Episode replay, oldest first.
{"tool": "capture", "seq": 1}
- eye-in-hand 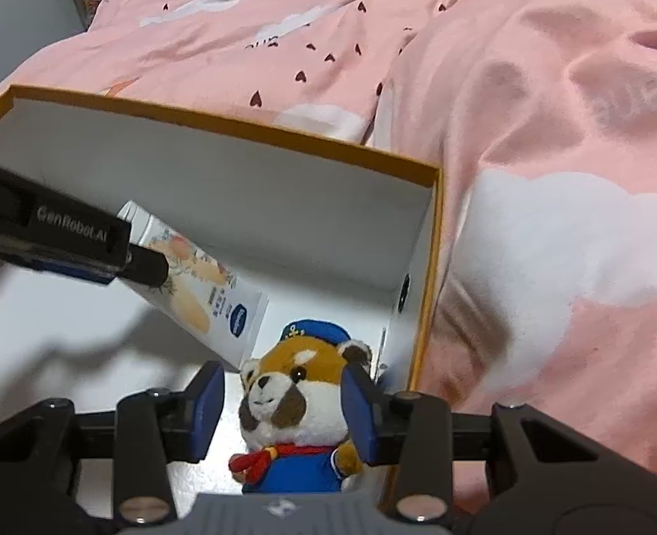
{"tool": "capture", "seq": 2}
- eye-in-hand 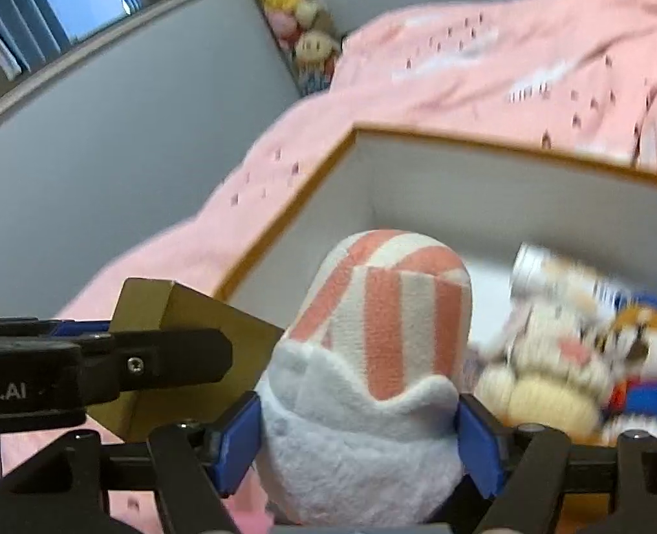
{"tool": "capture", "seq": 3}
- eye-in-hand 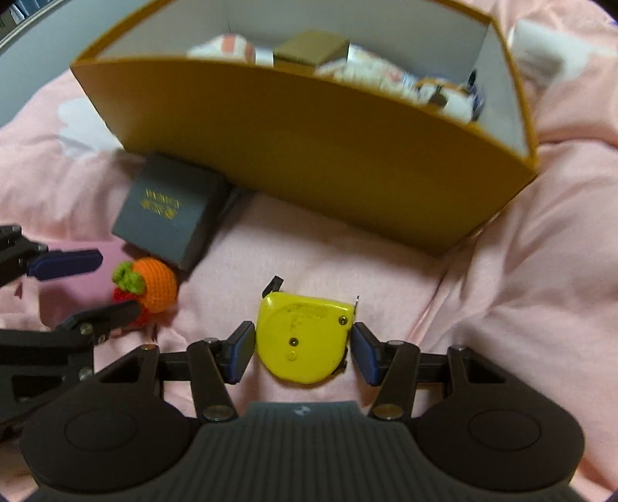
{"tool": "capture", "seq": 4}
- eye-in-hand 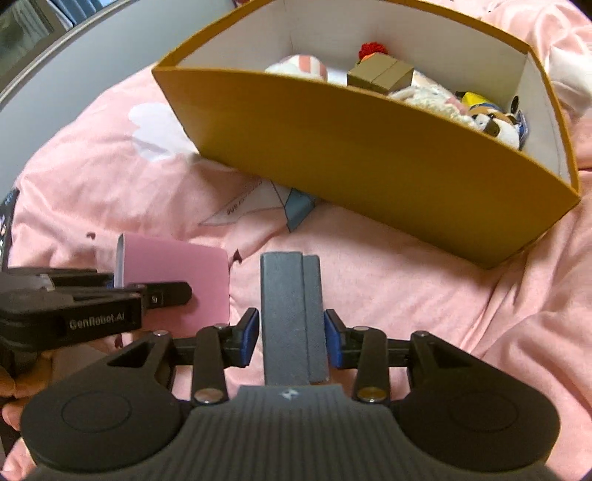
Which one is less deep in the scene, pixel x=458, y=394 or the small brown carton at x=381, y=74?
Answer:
Pixel x=458, y=394
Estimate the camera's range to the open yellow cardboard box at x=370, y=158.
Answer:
Roughly 6.3in
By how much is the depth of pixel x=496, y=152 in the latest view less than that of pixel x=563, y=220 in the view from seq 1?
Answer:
2.7in
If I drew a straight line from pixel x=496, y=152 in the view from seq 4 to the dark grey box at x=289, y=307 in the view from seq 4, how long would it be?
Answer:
Roughly 5.1in
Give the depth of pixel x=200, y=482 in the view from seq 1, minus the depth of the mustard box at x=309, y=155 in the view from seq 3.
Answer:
3.5in
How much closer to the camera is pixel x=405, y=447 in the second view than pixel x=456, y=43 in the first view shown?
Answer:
7.2in
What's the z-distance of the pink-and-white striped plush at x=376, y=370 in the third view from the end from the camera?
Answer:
Roughly 4.8in
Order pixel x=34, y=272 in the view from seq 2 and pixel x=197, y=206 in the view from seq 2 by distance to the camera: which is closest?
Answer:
Pixel x=34, y=272 in the view from seq 2
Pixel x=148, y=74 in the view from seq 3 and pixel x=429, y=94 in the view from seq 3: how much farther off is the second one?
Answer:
Roughly 2.3in
